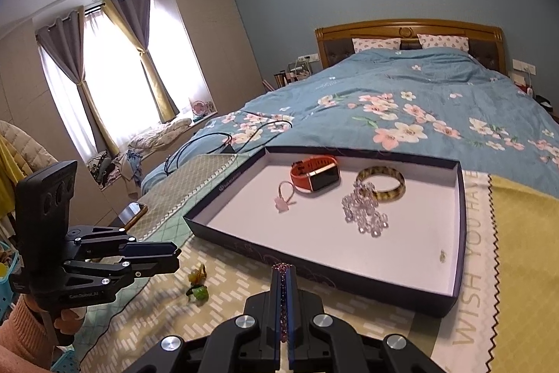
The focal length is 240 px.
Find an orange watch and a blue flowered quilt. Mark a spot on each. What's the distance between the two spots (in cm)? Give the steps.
Orange watch: at (314, 174), depth ≈ 28.5 cm
Blue flowered quilt: at (434, 100), depth ≈ 68.2 cm
Difference across the image ≈ 67.1 cm
Depth difference = 68.2 - 28.5 = 39.7 cm
Total distance = √(difference across the image² + depth difference²) = √(67.1² + 39.7²) = 78.0 cm
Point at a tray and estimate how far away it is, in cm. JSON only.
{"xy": [408, 267], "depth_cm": 18.0}
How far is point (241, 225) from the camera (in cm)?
29.1
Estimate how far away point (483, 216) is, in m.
0.19
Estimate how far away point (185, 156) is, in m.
0.93
